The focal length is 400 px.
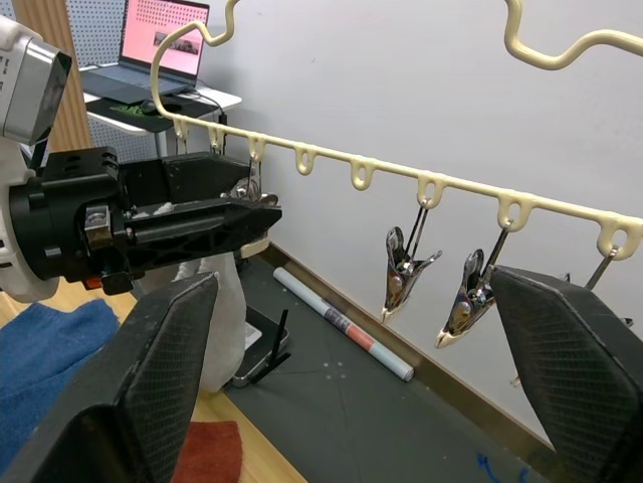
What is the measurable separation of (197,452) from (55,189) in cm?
25.1

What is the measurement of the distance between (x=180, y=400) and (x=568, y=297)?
0.079 meters

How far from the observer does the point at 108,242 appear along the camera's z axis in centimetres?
15.8

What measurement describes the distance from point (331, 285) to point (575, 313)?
121.4 centimetres

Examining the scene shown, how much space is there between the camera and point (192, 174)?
8.26 inches

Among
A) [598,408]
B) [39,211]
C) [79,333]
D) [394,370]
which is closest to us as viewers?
[598,408]

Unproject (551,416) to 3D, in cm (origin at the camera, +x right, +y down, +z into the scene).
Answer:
(4.6, 3.5, 7.8)

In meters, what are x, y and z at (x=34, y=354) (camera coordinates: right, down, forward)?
(-0.275, 0.110, 0.370)

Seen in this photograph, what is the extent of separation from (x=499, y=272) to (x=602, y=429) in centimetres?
4.5

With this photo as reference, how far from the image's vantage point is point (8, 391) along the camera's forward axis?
1.084ft

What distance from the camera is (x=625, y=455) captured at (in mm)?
62

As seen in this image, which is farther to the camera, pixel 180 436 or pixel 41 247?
pixel 41 247

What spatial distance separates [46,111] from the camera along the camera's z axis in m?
0.157

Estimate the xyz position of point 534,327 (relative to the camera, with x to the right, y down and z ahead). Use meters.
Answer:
(0.046, 0.019, 0.085)

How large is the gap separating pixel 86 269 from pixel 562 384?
177 millimetres

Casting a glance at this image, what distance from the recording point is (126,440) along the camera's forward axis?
60 mm

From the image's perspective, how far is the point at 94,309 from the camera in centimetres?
41.1

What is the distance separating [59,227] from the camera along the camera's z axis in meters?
0.160

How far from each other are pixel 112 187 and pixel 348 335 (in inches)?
44.19

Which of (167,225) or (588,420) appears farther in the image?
(167,225)

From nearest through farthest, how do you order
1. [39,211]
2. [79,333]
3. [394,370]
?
1. [39,211]
2. [79,333]
3. [394,370]

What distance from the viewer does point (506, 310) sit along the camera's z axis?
98 millimetres

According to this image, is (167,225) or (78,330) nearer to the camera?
(167,225)
